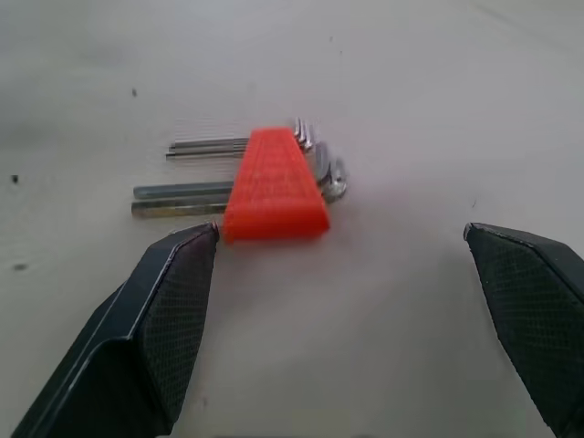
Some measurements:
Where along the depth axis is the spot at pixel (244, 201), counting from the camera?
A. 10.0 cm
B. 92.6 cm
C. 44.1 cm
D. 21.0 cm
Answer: A.
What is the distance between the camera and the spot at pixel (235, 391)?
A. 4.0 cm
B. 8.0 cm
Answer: B.
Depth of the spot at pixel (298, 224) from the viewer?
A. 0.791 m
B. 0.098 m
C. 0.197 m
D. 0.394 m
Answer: B.
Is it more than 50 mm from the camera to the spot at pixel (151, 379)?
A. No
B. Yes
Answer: B.
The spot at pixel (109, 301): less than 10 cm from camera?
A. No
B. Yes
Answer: B.
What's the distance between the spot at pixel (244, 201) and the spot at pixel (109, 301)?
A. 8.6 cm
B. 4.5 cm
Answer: B.
